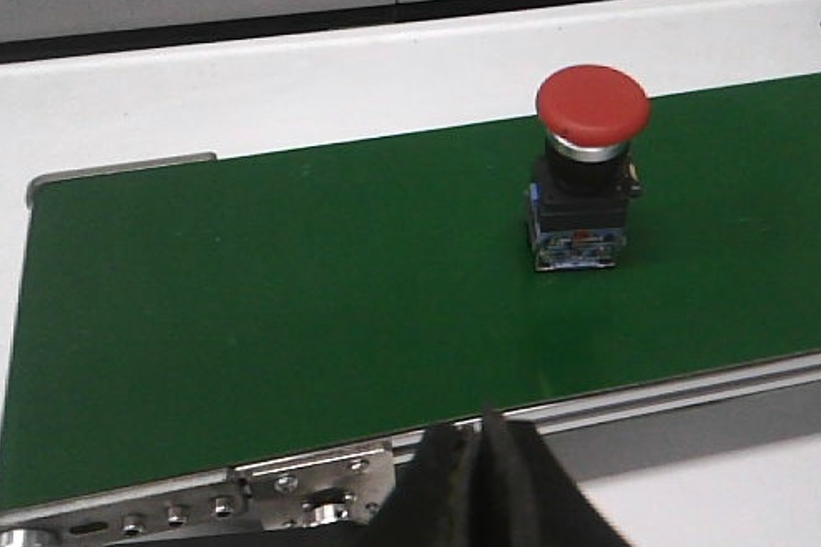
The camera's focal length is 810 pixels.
Check whether the width of the red button is under 90 millimetres. Write 1 for yes and 0 for no. -> 1
